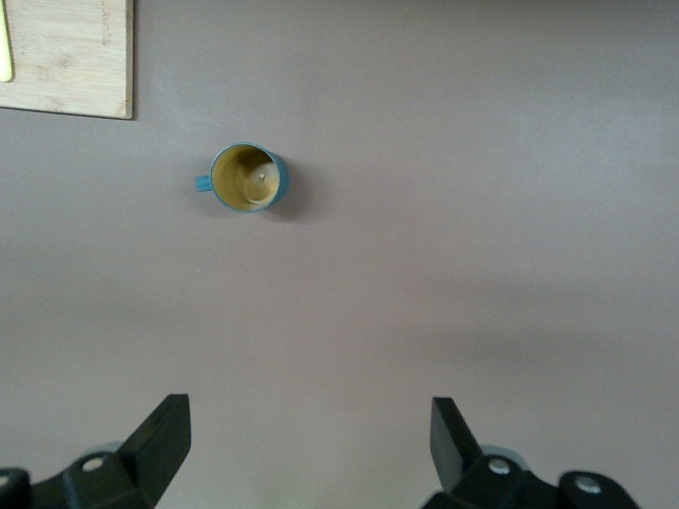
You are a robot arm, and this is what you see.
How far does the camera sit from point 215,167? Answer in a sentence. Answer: The distance from the camera to point 215,167 is 48.3 cm.
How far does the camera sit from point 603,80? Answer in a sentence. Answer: The distance from the camera to point 603,80 is 53.5 cm.
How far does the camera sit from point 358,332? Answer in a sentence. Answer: The distance from the camera to point 358,332 is 60.6 cm.
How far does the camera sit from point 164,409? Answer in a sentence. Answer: The distance from the camera to point 164,409 is 13.5 cm.
